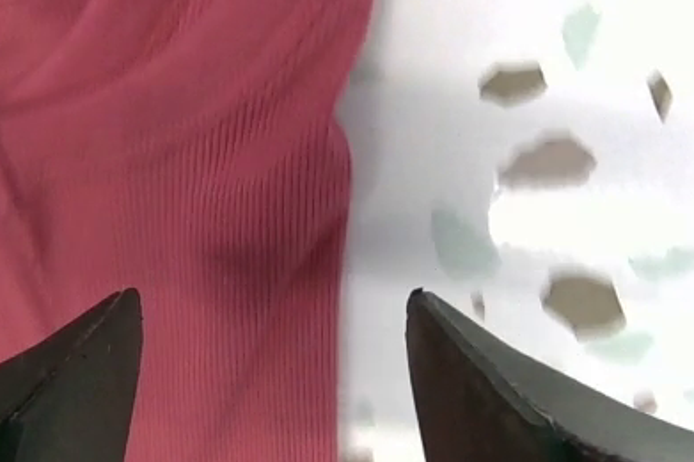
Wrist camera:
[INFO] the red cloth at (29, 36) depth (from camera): 164mm
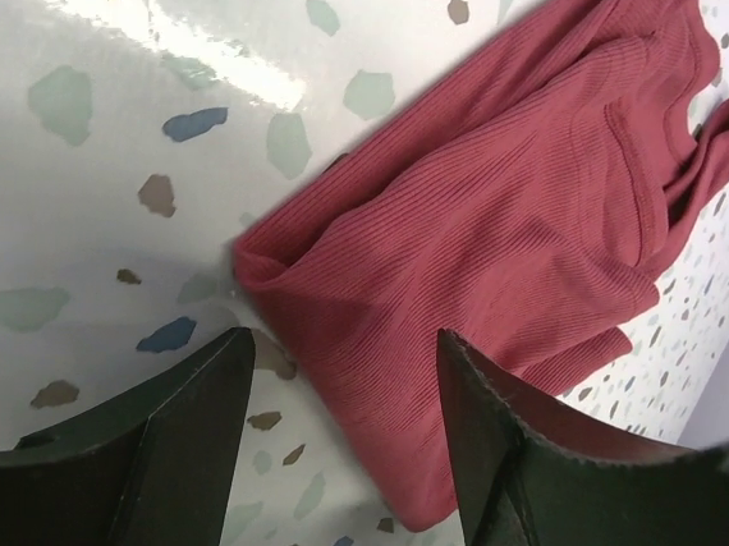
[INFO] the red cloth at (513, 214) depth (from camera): 194mm
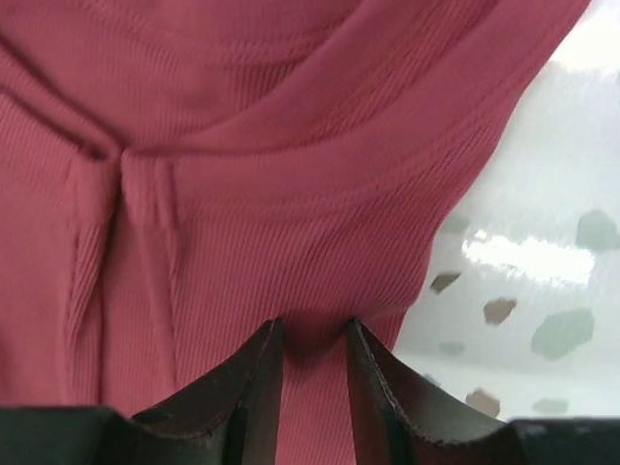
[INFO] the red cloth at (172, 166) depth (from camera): 136mm
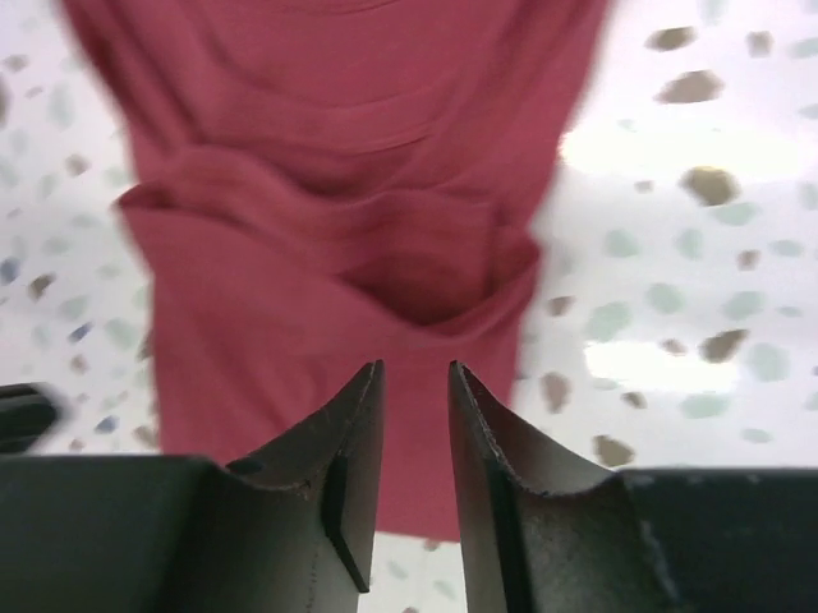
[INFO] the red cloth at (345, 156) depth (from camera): 222mm
